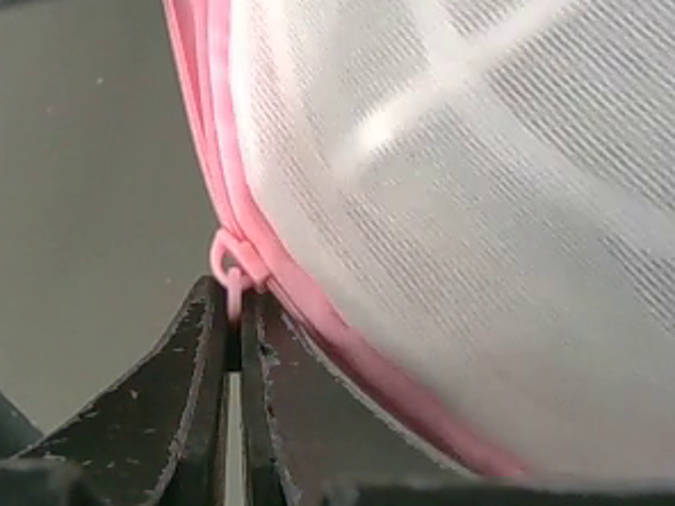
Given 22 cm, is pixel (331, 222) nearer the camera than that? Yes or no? Yes
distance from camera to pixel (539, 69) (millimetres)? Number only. 93
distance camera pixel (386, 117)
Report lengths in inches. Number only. 4.1
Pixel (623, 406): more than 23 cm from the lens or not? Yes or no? No
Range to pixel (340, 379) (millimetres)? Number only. 100
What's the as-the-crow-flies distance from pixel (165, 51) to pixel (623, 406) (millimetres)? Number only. 191
